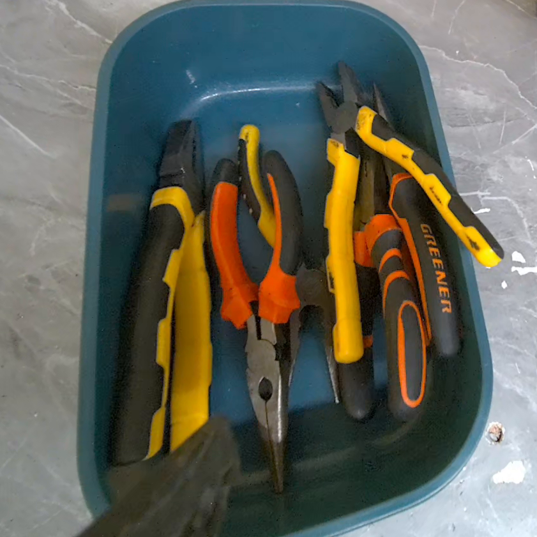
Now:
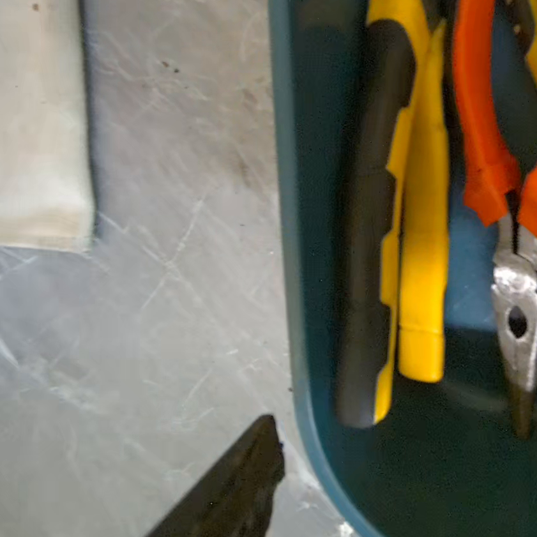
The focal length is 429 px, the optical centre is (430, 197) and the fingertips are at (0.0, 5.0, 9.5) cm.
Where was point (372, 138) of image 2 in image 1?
[153, 263]
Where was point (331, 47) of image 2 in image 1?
[126, 215]
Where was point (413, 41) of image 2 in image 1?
[182, 215]
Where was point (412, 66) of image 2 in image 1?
[182, 228]
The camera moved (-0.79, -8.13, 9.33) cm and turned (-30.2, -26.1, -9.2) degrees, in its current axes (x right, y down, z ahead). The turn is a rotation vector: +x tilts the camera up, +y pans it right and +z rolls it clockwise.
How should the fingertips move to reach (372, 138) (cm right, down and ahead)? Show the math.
Same point in image 1: (153, 263)
Lens distortion: small, but non-square pixels can throw off triangulation
Depth ≈ 12.2 cm
Right of the camera = (x - centre x) * depth / focal length = (372 - 430) * 12.2 / 429 = -1.6 cm
Down from the camera = (y - centre y) * depth / focal length = (138 - 197) * 12.2 / 429 = -1.7 cm
Offset = (right, down, depth) - fingertips = (-1.6, -1.7, 12.2) - (0.0, 5.0, 9.5) = (-1.6, -6.7, 2.7) cm
Between the fingers? no
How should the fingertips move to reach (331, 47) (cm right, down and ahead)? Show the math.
Same point in image 1: (126, 215)
Lens distortion: small, but non-square pixels can throw off triangulation
Depth ≈ 11.6 cm
Right of the camera ≈ -2.7 cm
Down from the camera ≈ -3.8 cm
Offset = (right, down, depth) - fingertips = (-2.7, -3.8, 11.6) - (0.0, 5.0, 9.5) = (-2.7, -8.8, 2.1) cm
Between the fingers? no
